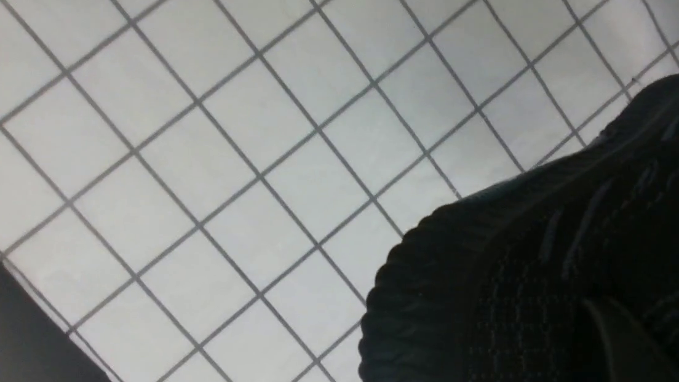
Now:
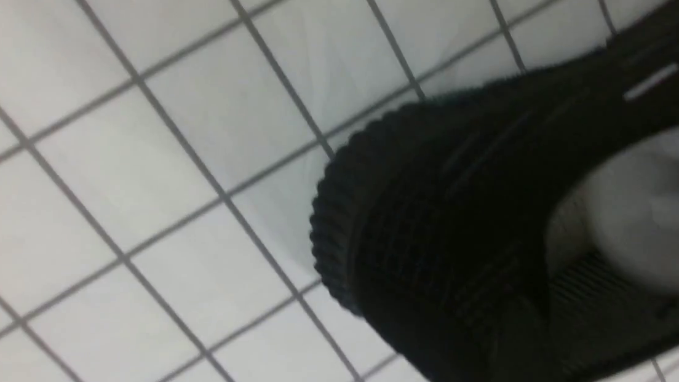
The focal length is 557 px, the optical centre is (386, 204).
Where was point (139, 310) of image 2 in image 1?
[211, 258]
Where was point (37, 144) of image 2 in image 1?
[143, 151]
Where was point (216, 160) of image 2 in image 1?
[251, 150]
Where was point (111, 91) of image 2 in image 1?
[185, 113]
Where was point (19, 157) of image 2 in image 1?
[133, 160]
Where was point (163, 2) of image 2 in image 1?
[212, 57]
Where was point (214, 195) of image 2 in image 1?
[253, 174]
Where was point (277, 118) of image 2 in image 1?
[287, 119]
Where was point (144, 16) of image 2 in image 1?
[201, 66]
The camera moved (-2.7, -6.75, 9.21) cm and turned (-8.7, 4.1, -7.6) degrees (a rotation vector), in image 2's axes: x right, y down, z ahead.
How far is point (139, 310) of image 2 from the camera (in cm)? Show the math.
Same point in image 1: (211, 258)
Lens distortion: small
Without the rotation = (211, 258) rotated by (8.7, -4.1, 7.6) degrees = (166, 147)
Disparity in y = 147 - 310 = -163 px
Pixels from centre = 147 - 204 = -57 px
Depth = (focal length · move down - pixels from centre · move ahead) / disparity = (557 · (-6.75) - (-57) · 9.21) / (-163) = (-3759.75 - (-524.97)) / (-163) = -3234.78 / (-163) = 19.8 cm
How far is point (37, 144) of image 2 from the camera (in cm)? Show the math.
Same point in image 1: (143, 151)
Lens distortion: small
Without the rotation = (143, 151) rotated by (8.7, -4.1, 7.6) degrees = (101, 23)
Disparity in y = 23 - 144 = -121 px
Pixels from centre = 23 - 204 = -181 px
Depth = (focal length · move down - pixels from centre · move ahead) / disparity = (557 · (-6.75) - (-181) · 9.21) / (-121) = (-3759.75 - (-1667.01)) / (-121) = -2092.74 / (-121) = 17.3 cm
